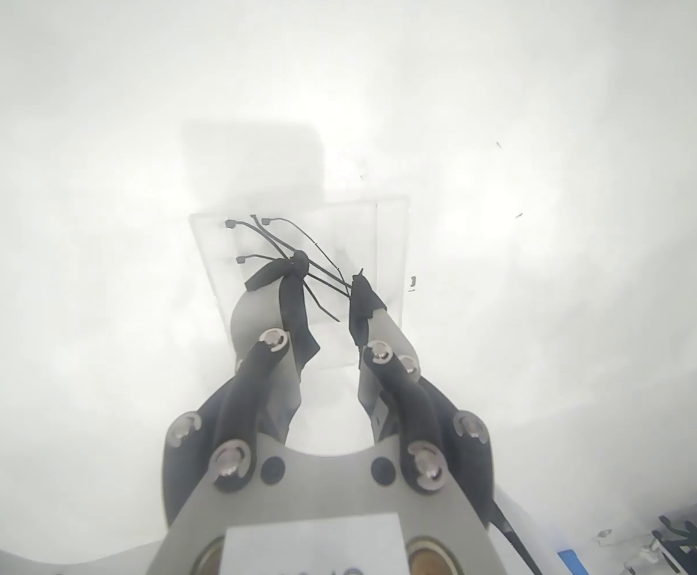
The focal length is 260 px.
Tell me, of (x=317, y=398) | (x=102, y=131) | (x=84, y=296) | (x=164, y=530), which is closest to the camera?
(x=102, y=131)

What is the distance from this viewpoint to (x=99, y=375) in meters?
0.17

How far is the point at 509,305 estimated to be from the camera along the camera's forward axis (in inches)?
7.99

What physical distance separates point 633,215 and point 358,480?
0.24 m

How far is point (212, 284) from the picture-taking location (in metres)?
0.16

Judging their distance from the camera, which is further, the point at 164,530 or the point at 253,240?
the point at 164,530

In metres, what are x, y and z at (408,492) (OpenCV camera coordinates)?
(0.013, 0.044, 0.057)

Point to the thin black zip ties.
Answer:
[332,275]

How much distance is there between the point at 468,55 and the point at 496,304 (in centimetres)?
15.4

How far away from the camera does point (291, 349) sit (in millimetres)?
90

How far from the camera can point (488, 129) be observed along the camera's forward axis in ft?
0.48

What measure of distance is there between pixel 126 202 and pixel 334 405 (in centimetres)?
20.2

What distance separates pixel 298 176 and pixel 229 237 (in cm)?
5.3

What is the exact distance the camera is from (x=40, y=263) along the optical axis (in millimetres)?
134

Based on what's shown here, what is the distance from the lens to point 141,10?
101 millimetres

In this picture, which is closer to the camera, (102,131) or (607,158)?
(102,131)

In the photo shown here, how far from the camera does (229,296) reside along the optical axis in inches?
6.33

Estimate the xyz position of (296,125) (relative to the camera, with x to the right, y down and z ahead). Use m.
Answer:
(-0.027, -0.082, 0.128)
